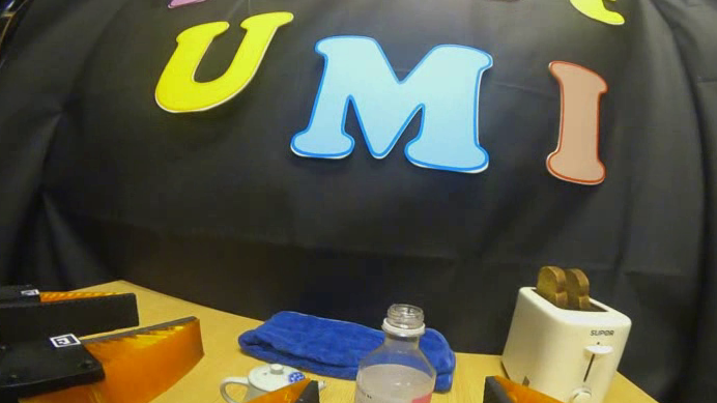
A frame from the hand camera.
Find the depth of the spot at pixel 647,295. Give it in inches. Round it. 18in
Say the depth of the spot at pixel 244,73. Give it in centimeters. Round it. 62cm
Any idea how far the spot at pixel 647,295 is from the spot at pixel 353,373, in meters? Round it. 0.61m
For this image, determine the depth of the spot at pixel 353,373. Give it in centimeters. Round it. 40cm
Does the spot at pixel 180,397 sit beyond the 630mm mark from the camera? nope
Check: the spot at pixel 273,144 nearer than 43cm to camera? nope
